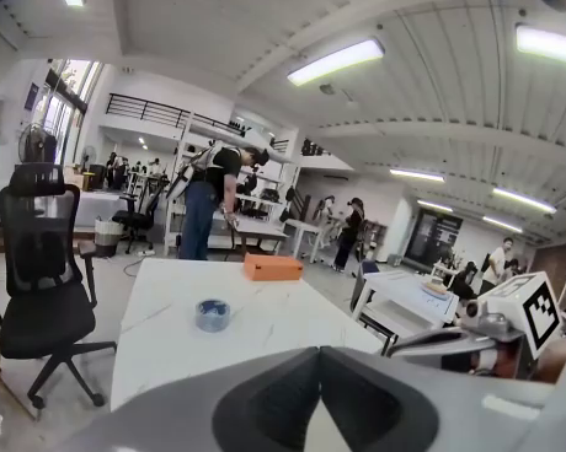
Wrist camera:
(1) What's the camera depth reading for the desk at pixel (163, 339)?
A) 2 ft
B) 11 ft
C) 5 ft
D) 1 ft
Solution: D
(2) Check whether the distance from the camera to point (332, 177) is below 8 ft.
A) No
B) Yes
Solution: A
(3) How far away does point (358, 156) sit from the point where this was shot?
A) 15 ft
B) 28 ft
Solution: A
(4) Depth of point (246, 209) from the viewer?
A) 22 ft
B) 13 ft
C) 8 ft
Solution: B
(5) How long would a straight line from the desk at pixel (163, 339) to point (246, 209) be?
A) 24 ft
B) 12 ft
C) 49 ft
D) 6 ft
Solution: B
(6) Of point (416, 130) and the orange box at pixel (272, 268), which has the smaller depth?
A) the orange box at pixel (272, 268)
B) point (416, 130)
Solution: A
